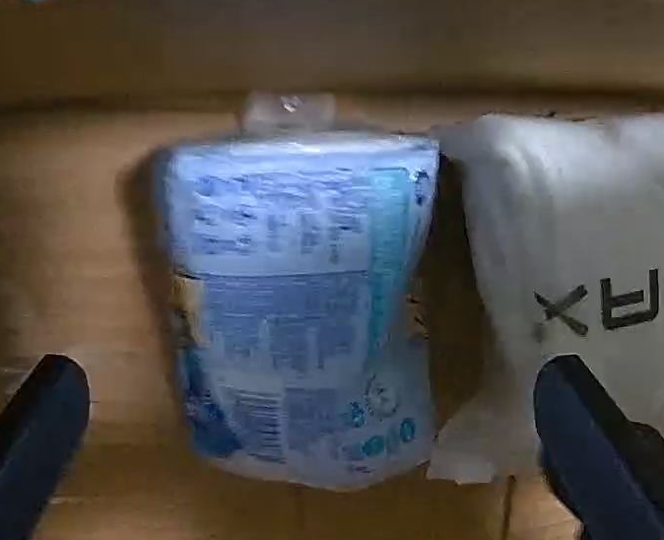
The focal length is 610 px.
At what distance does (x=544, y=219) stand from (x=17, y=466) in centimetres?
12.6

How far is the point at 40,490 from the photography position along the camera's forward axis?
0.310 ft

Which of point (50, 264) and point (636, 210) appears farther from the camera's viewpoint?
point (50, 264)

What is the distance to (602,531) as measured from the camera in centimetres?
9.5

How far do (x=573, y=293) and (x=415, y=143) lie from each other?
5.6 centimetres

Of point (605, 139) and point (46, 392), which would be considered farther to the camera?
point (605, 139)

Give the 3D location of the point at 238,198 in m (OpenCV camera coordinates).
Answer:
(-0.022, -0.017, 0.142)

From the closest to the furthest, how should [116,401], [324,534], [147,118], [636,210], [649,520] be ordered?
[649,520] → [636,210] → [147,118] → [116,401] → [324,534]

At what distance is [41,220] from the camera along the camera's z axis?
169 mm

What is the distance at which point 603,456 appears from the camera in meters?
0.099

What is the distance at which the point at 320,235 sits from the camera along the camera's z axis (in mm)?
147

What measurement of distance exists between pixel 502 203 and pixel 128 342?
12.1 cm

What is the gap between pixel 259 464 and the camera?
16.6 centimetres

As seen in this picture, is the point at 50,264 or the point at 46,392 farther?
the point at 50,264

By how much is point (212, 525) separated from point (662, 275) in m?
0.172

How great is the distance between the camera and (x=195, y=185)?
0.141 m

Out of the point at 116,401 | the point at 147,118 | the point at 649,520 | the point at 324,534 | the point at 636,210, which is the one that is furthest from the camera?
the point at 324,534

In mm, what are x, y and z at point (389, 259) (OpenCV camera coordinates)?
(15, -2, 152)

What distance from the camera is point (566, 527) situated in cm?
24.4

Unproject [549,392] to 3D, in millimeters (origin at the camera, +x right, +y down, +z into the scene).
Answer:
(46, 27, 121)

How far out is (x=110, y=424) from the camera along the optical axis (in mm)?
190

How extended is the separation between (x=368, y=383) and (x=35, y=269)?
10.7 cm
